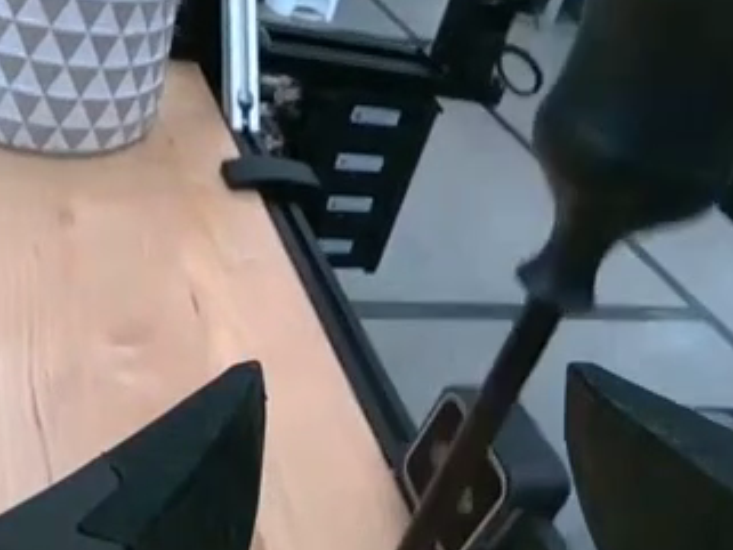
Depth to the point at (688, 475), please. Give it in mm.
About 73 mm.
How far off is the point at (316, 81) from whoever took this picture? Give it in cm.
61.7 cm from the camera.
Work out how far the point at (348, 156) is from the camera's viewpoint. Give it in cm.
66.2 cm from the camera.
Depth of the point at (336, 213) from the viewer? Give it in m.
I'd say 0.694 m.
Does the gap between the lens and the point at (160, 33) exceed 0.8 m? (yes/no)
no
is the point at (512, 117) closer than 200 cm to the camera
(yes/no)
no
